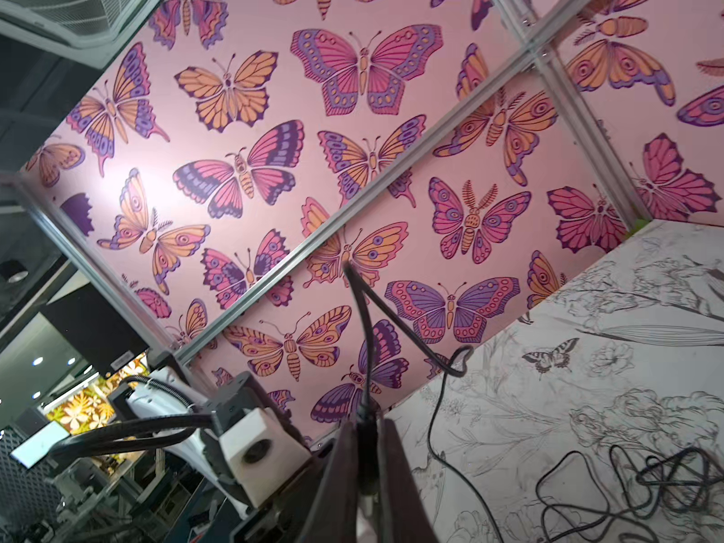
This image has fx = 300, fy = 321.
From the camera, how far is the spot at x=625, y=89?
It's 47.6 centimetres away.

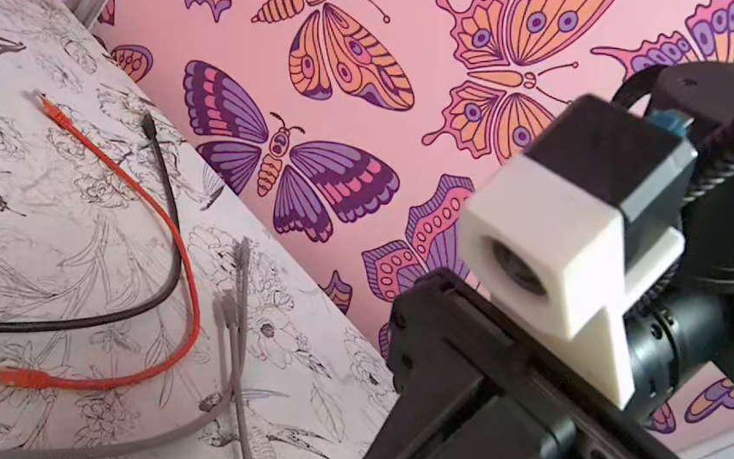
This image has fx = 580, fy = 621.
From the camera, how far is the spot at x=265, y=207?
It's 77.8 centimetres away.

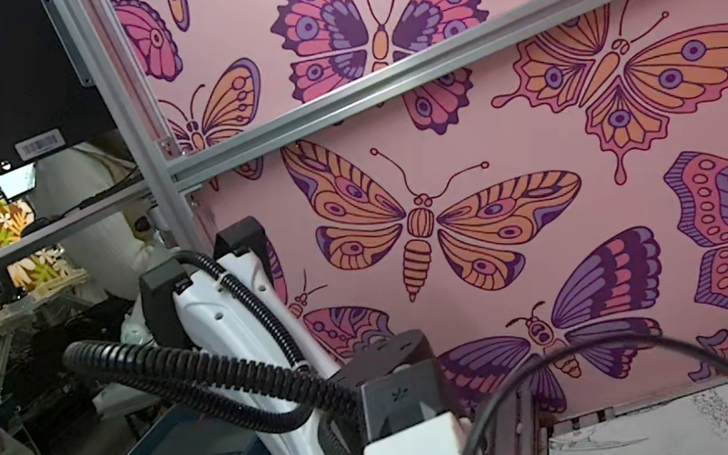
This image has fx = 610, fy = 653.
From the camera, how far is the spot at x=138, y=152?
It's 72.9 centimetres away.

